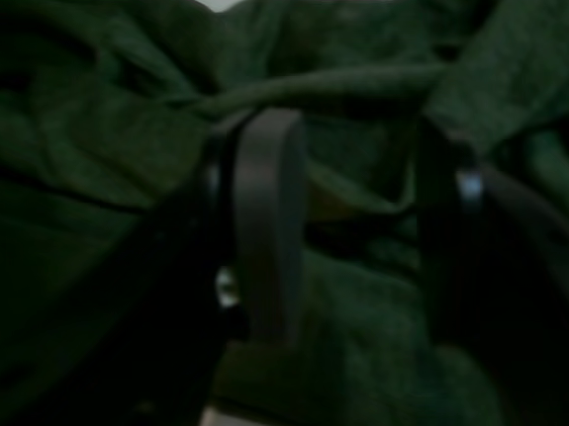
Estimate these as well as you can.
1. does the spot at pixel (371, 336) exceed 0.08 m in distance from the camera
yes
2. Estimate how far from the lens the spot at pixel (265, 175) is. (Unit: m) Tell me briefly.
Around 0.088 m.
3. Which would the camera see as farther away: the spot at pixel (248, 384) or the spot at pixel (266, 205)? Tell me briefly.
Probably the spot at pixel (248, 384).
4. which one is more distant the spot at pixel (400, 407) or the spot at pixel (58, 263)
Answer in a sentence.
I'd go with the spot at pixel (58, 263).
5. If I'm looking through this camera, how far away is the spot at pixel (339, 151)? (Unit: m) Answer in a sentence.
The spot at pixel (339, 151) sits about 0.212 m away.
